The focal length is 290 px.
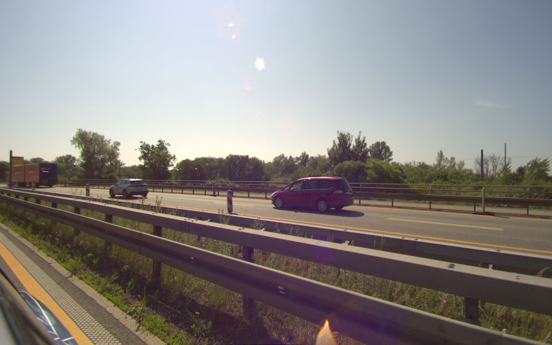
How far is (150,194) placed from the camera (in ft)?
77.4

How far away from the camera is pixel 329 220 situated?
1210cm

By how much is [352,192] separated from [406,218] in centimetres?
249

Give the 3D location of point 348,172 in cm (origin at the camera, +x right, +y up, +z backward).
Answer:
(694, -4, -2583)

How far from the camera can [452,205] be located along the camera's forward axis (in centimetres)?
1678

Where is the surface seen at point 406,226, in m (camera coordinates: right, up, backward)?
(4.95, -1.95, -10.51)

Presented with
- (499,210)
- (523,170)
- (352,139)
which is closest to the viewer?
(499,210)

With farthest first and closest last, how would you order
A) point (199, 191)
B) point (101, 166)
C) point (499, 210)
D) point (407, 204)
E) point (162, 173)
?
point (101, 166) > point (162, 173) > point (199, 191) > point (407, 204) > point (499, 210)

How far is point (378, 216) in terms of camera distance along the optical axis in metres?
13.0

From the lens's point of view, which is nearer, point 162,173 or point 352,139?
point 352,139

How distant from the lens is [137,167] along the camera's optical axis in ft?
153

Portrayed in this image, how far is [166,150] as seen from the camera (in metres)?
49.8

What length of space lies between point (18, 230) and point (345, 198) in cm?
1182

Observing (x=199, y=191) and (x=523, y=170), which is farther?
(x=523, y=170)

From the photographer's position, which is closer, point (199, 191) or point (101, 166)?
point (199, 191)

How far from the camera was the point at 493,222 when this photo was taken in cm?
1099

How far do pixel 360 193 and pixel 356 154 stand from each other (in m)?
14.1

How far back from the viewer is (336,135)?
27798 mm

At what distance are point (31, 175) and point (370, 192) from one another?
60345mm

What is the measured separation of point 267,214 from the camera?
47.2 feet

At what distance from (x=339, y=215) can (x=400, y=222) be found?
108 inches

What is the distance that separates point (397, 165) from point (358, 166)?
3.53 m

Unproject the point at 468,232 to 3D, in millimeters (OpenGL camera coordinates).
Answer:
(6445, -1930, -9384)
